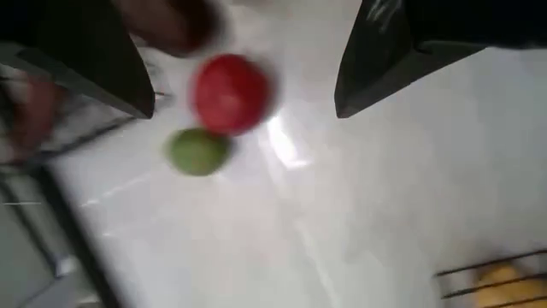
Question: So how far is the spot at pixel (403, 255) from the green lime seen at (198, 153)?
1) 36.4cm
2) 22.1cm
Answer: 2)

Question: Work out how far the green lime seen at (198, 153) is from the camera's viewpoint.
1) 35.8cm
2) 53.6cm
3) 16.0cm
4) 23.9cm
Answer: 4)

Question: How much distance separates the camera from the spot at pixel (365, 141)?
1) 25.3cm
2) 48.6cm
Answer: 1)

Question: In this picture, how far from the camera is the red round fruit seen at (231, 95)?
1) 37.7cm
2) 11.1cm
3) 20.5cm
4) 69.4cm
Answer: 3)

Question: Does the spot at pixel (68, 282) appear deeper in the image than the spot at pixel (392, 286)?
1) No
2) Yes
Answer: 2)

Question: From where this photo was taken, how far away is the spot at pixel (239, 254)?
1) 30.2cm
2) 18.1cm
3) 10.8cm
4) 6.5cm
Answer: 1)

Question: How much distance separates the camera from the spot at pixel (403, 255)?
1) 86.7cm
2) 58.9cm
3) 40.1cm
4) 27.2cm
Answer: 4)

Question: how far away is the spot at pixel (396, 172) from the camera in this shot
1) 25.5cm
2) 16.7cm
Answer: 1)

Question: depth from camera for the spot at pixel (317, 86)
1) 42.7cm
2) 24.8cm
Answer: 2)

